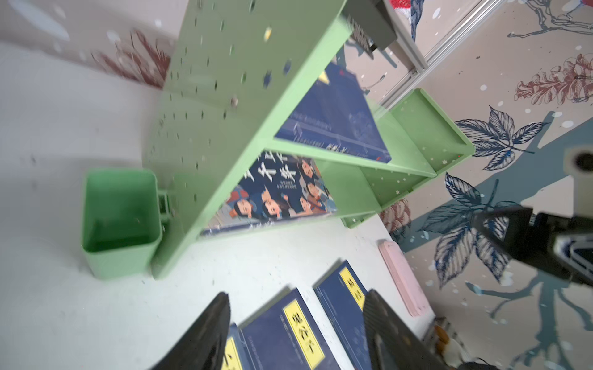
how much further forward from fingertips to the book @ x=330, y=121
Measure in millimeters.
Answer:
Roughly 131 millimeters
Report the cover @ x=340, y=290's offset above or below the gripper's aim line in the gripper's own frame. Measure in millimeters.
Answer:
Down 322 millimeters
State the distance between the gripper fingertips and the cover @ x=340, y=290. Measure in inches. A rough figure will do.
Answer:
Roughly 17 inches
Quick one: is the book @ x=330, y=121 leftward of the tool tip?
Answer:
No
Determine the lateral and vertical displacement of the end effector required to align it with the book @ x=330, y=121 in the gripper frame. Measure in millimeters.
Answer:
Right 35 millimeters; up 47 millimeters
